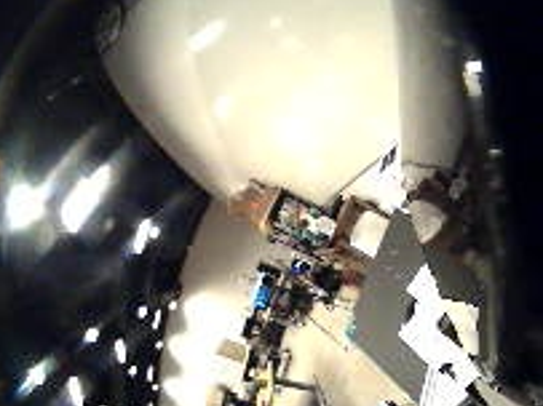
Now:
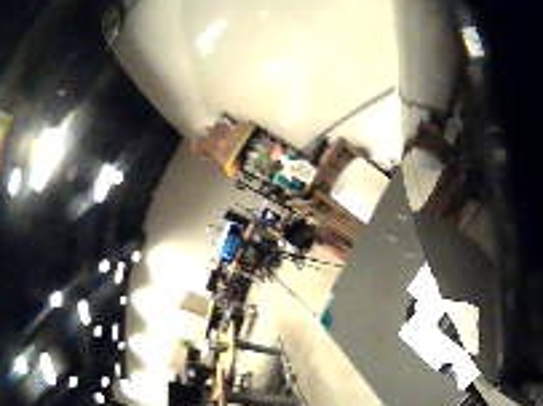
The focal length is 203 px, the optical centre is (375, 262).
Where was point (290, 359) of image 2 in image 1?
[324, 392]
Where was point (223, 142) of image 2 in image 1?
[255, 205]
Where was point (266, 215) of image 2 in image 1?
[295, 264]
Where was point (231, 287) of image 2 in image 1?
[266, 333]
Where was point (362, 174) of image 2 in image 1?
[373, 222]
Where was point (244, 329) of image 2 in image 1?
[281, 370]
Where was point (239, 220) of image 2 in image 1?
[271, 270]
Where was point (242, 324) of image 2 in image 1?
[278, 365]
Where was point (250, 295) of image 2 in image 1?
[284, 339]
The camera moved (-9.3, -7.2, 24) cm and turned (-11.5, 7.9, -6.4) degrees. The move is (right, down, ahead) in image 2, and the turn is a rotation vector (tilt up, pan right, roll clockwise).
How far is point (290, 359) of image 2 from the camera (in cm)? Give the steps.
Same point in image 1: (324, 392)
Lens distortion: too large to triangulate
Depth ≈ 221.1 cm
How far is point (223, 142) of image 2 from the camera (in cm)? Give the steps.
Same point in image 1: (255, 205)
Lens distortion: too large to triangulate
Depth ≈ 144.5 cm
